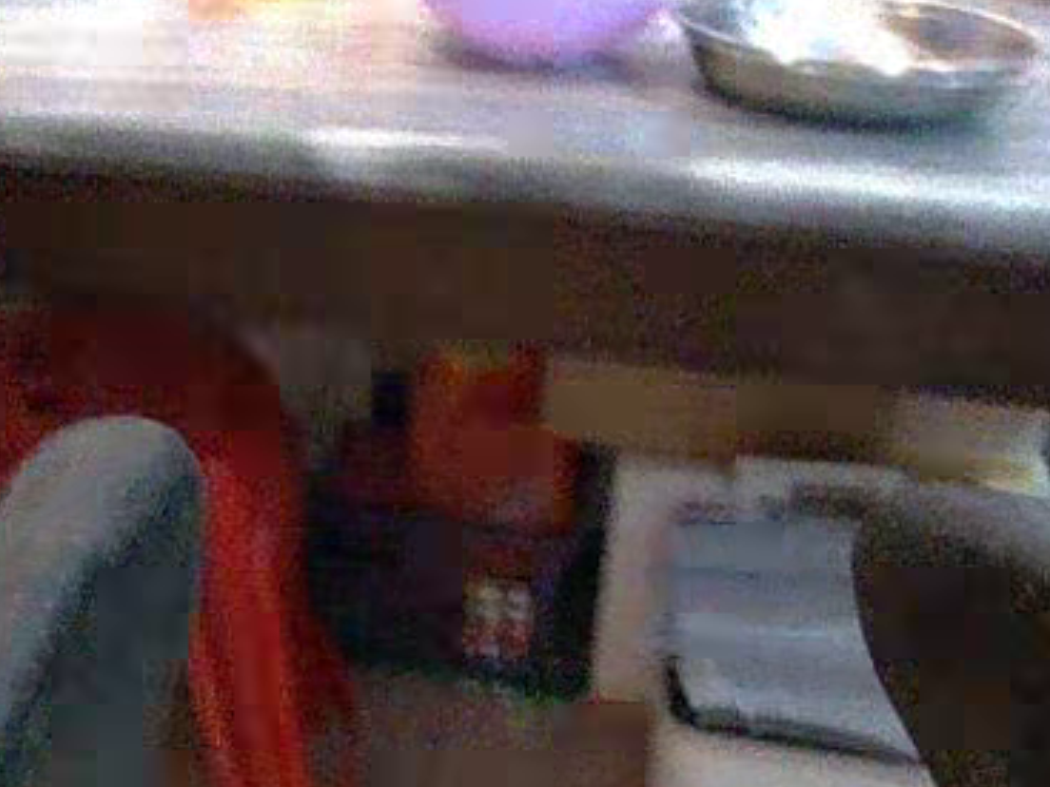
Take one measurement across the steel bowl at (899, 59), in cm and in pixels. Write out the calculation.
Actual size: about 12.8 cm
Opposite edges: (692, 43), (1027, 69)
Apparent size = sqrt((1027 - 692)^2 + (69 - 43)^2) = 336 px
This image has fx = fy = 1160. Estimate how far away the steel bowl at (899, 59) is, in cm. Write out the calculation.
Distance = focal length * actual size / apparent size = 1160 * 12.8 / 336 = 44.2 cm
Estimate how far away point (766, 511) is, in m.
0.97
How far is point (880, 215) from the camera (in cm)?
39.5
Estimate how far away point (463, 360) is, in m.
1.02
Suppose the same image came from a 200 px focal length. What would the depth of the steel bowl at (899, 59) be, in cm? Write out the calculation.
Distance = focal length * actual size / apparent size = 200 * 12.8 / 336 = 7.6 cm
